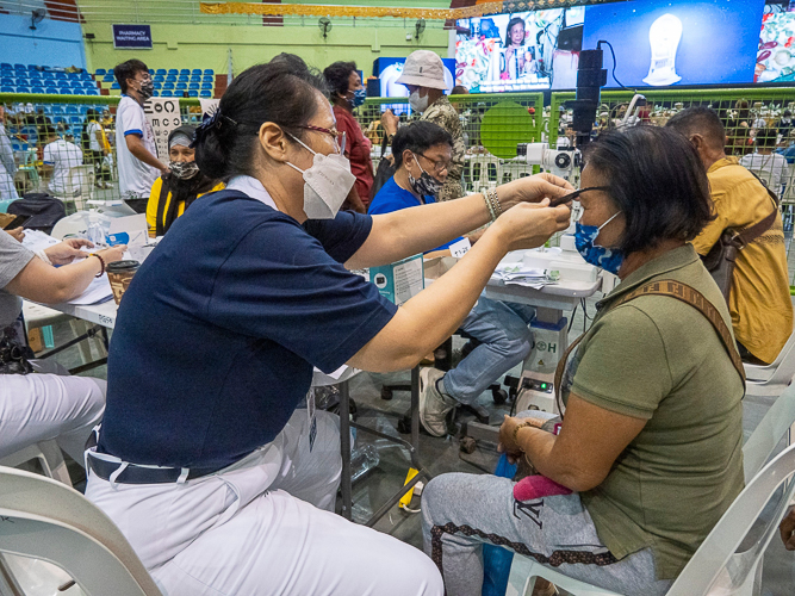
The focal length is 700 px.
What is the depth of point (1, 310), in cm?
164.9
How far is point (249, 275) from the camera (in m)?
1.02
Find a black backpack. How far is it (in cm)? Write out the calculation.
Location: (38, 210)
Endpoints: (8, 205), (66, 215)
Size in the image = sqrt((66 - 8)**2 + (215 - 205)**2) = 59 px
Physical size ~ 22.4 cm
Distance = focal length * physical size / size in the image = 700 * 22.4 / 59 = 265.8 cm
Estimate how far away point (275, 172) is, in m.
1.18
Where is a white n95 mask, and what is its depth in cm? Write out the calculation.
Location: (325, 184)
Endpoints: (324, 218), (325, 155)
Size in the image = sqrt((325 - 324)**2 + (218 - 155)**2) = 63 px
Physical size ~ 11.1 cm
Distance = focal length * physical size / size in the image = 700 * 11.1 / 63 = 123.3 cm
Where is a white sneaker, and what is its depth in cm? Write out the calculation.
Location: (434, 403)
Endpoints: (429, 368), (438, 435)
Size in the image = sqrt((438 - 429)**2 + (435 - 368)**2) = 68 px
Physical size ~ 21.7 cm
Distance = focal length * physical size / size in the image = 700 * 21.7 / 68 = 223.4 cm
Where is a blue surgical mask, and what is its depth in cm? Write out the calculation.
Location: (597, 250)
Endpoints: (577, 222), (618, 273)
Size in the image = sqrt((618 - 577)**2 + (273 - 222)**2) = 65 px
Physical size ~ 12.6 cm
Distance = focal length * physical size / size in the image = 700 * 12.6 / 65 = 135.7 cm
